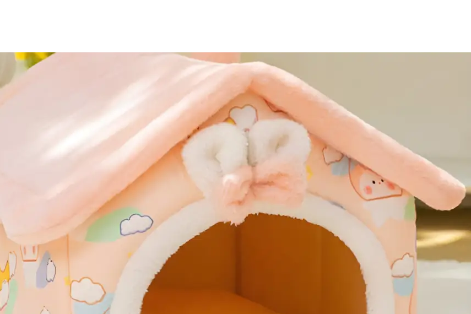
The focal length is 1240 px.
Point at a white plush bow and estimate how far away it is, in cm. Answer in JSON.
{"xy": [249, 165], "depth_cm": 135.3}
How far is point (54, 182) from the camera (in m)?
1.34
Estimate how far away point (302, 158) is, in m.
1.34
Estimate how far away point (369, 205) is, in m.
1.42
